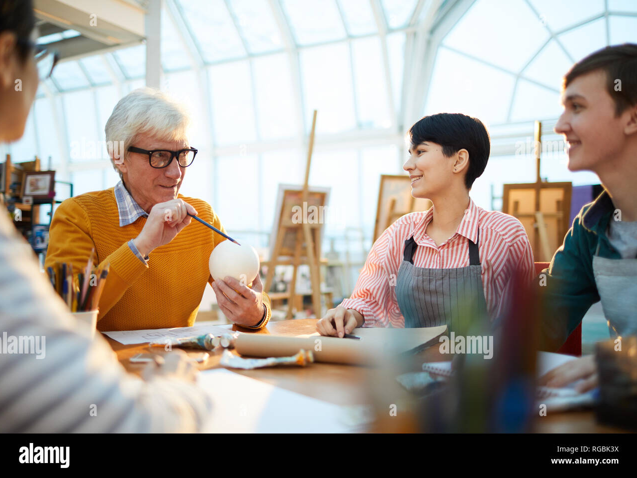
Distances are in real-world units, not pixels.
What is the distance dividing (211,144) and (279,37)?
8.80 ft

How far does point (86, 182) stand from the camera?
36.3 feet

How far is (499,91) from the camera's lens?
7588mm

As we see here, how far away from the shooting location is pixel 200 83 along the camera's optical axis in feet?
31.4

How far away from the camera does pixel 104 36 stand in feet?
16.1

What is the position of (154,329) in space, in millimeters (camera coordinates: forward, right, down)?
(1467, -526, 289)

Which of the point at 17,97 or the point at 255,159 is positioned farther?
the point at 255,159

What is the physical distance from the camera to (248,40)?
8.95 metres

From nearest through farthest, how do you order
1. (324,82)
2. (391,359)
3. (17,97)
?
(17,97) → (391,359) → (324,82)

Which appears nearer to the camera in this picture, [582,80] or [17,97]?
[17,97]

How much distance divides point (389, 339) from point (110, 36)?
508 centimetres

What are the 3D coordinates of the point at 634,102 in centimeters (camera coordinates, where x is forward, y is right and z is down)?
(96, 66, -28)

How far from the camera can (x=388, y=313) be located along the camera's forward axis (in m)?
1.71

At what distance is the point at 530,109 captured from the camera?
292 inches

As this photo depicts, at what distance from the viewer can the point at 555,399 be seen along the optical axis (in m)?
0.65

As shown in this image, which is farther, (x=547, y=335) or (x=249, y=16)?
(x=249, y=16)

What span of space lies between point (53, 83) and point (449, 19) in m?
8.57

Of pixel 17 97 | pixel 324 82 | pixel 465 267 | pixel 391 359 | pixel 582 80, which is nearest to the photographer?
pixel 17 97

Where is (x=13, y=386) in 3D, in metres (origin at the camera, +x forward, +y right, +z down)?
(0.40, -0.26, 0.13)

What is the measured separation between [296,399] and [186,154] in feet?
3.88

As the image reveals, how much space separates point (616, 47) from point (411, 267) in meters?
0.85

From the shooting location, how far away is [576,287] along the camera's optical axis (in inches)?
47.9

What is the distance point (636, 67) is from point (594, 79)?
0.08 m
